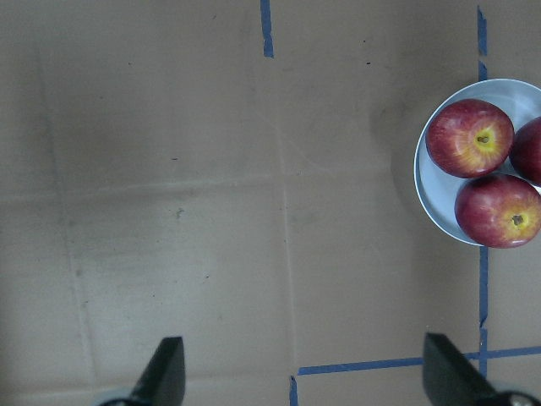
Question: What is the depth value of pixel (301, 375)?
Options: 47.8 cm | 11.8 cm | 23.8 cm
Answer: 47.8 cm

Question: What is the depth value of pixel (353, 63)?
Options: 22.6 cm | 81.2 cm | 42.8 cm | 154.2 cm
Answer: 42.8 cm

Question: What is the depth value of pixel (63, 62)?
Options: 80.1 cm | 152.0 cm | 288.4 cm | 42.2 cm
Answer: 42.2 cm

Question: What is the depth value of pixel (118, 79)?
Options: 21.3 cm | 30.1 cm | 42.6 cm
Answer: 42.6 cm

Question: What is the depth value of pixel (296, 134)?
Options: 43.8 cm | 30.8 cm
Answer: 43.8 cm

